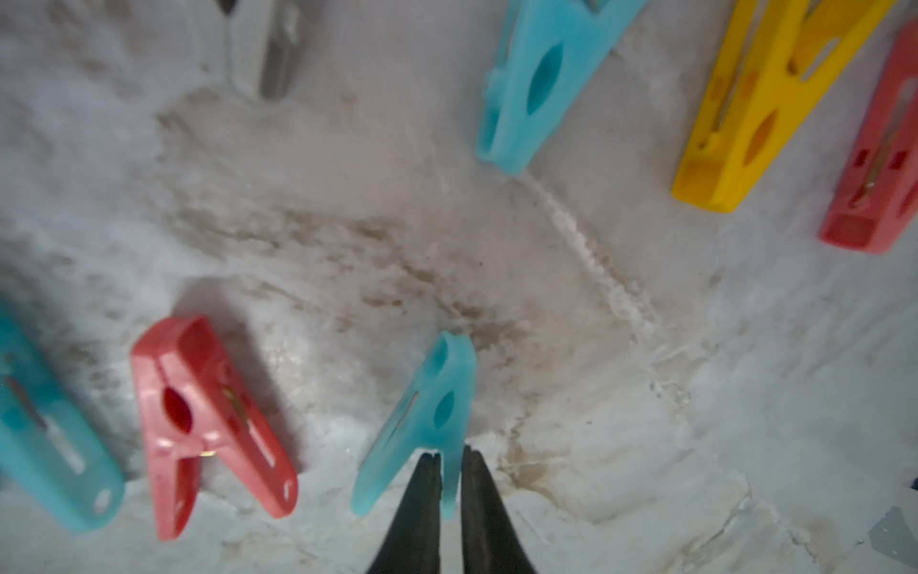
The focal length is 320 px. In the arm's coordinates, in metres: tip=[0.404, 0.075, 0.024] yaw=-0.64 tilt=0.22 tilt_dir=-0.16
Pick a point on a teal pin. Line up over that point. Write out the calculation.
Teal pin: at (437, 397)
Spot straight below the gripper: (449, 444)
Gap right in the picture ≈ -0.005 m
Gap up in the picture ≈ 0.027 m
Picture right, in the arm's axes = (cos(yaw), sin(yaw)) = (cos(-0.64), sin(-0.64)) = (0.802, -0.597)
Picture up, in the arm's axes = (-sin(yaw), cos(yaw)) = (0.597, 0.802)
Move = gap right × picture right + gap up × picture up = -0.005 × (0.802, -0.597) + 0.027 × (0.597, 0.802) = (0.012, 0.025) m
Target = tip + move = (0.404, 0.075) + (0.012, 0.025) = (0.416, 0.100) m
Distance to move = √(0.012² + 0.025²) = 0.028 m
Lined up before moving (within 0.02 m)? 0.028 ≥ 0.02, so no
